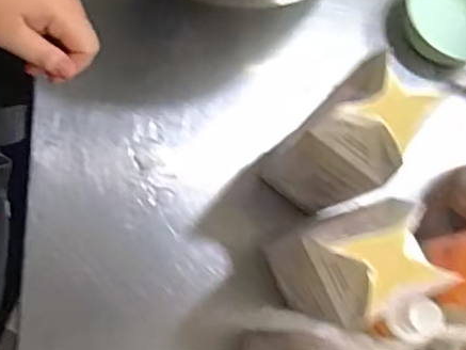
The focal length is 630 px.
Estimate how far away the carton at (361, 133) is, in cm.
51.8
